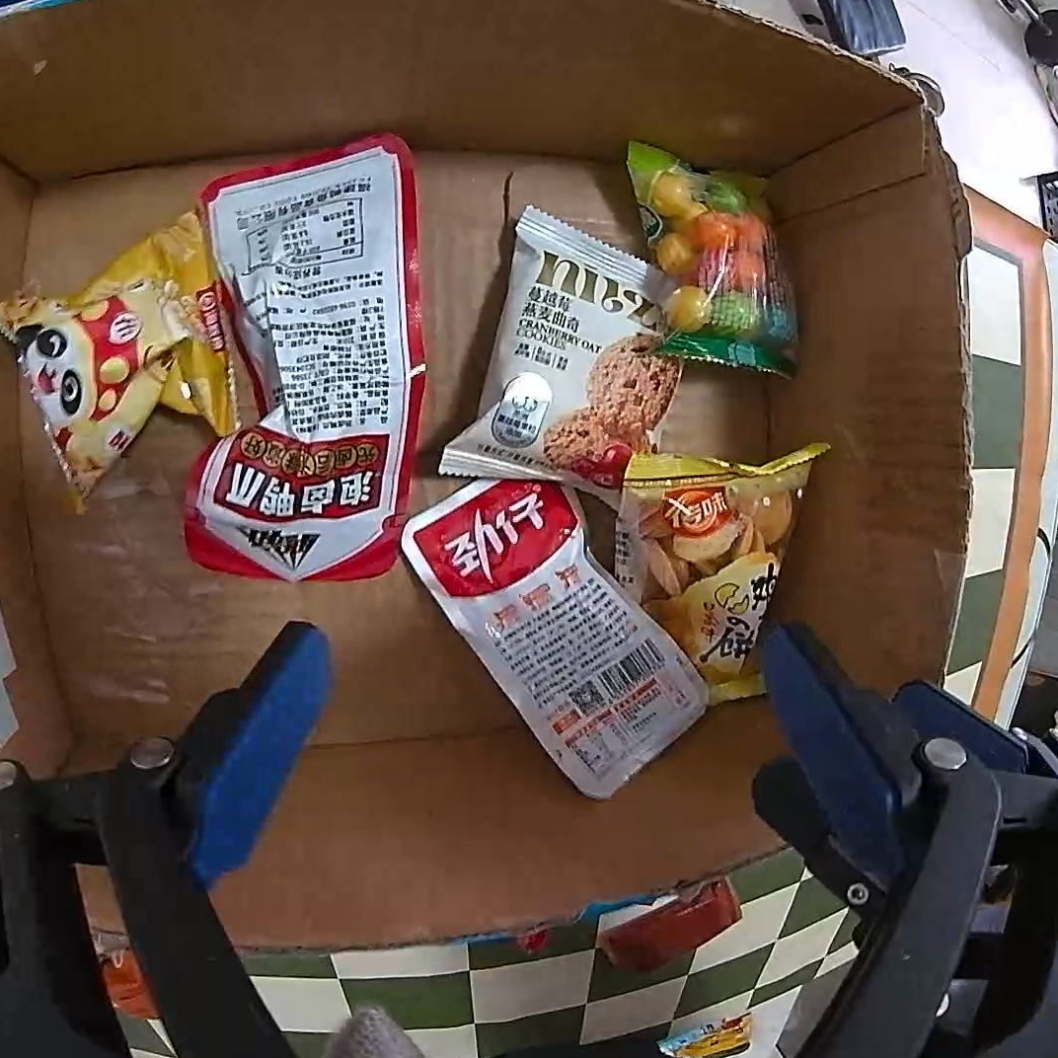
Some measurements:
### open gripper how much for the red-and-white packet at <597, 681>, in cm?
about 5.5 cm

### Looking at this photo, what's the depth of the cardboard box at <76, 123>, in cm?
about 13.0 cm

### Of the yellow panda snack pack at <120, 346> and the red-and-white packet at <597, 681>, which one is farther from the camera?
the red-and-white packet

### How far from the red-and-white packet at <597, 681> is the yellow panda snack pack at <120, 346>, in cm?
about 19.4 cm

